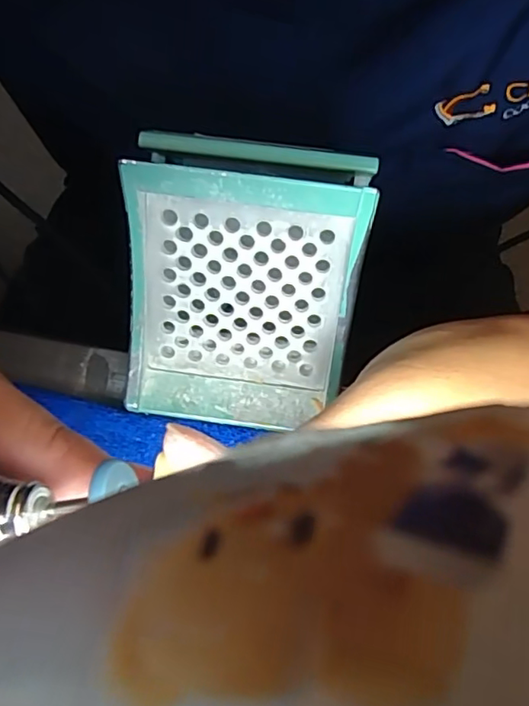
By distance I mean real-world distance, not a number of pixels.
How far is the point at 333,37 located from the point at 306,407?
0.156 meters

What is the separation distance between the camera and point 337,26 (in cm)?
23.3

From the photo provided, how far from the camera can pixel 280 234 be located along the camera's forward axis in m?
0.178

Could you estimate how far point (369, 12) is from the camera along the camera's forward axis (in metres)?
0.225

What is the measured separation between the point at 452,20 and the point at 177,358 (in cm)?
16.5

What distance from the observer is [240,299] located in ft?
0.629

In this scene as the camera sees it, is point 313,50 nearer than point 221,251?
No

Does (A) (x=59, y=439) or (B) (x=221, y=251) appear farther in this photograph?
(B) (x=221, y=251)

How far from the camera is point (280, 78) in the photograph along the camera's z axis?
254 mm

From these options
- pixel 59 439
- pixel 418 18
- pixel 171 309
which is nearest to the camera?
pixel 59 439

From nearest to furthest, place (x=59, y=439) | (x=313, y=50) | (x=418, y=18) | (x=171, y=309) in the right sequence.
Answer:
(x=59, y=439) → (x=171, y=309) → (x=418, y=18) → (x=313, y=50)

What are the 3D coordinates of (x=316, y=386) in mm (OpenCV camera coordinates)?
(19, 12, 206)

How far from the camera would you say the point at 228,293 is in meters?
0.191

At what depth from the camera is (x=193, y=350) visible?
0.204m

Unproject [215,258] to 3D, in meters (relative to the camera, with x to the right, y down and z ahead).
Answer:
(-0.016, -0.031, 0.185)

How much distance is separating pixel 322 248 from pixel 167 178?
52 mm

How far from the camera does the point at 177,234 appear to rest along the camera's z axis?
0.181 meters

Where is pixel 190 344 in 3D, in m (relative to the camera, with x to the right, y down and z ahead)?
(-0.026, -0.003, 0.202)

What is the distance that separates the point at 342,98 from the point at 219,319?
0.121 meters

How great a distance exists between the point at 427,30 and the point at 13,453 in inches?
8.30

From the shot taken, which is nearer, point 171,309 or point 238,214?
point 238,214

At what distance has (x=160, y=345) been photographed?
8.00 inches
